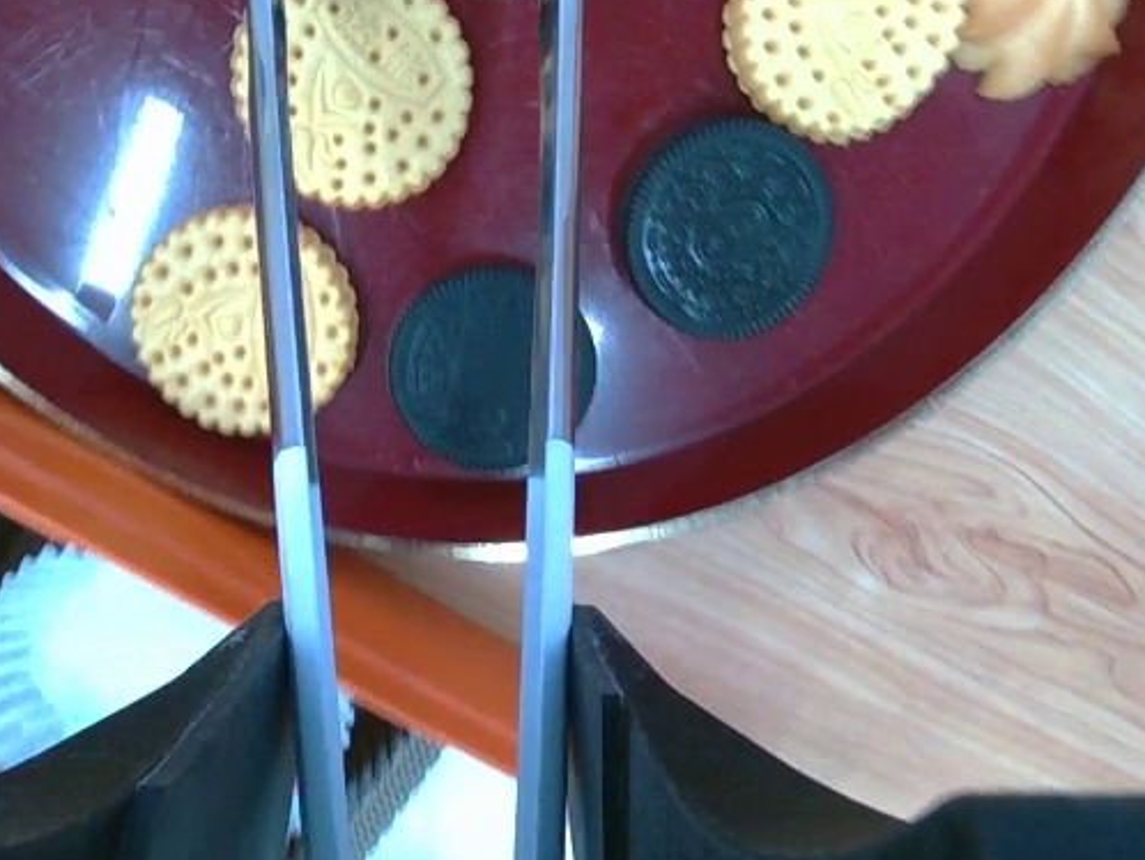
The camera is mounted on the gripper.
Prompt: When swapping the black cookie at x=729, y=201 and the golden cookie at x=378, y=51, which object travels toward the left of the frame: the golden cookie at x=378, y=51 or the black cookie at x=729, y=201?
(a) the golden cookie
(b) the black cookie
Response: (b)

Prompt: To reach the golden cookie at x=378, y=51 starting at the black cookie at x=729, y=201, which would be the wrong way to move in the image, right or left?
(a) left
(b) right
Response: (b)

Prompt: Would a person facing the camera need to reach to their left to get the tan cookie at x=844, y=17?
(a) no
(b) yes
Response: (b)

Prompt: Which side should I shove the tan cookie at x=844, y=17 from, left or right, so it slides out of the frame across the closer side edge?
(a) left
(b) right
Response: (a)

